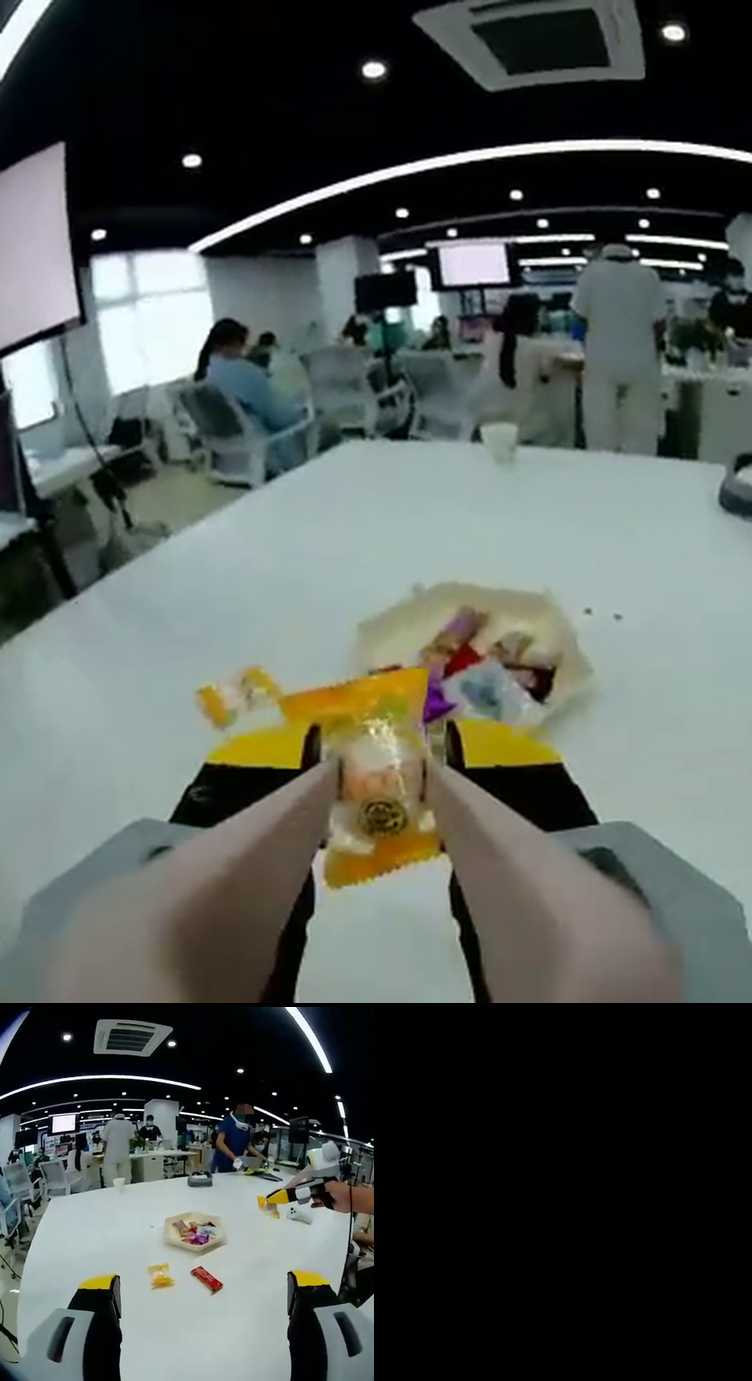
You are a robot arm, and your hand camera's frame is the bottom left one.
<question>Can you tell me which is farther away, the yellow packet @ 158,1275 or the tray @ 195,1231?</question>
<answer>the tray</answer>
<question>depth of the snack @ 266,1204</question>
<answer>32.6 cm</answer>
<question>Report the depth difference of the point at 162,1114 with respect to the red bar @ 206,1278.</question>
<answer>509.9 cm</answer>
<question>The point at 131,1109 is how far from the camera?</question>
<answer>564.5 cm</answer>
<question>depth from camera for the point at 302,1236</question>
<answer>50.2 cm</answer>
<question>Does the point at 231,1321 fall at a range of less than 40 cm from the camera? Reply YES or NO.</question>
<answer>YES</answer>
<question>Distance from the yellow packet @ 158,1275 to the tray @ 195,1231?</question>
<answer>21.6 cm</answer>
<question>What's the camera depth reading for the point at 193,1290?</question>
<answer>32.1 cm</answer>
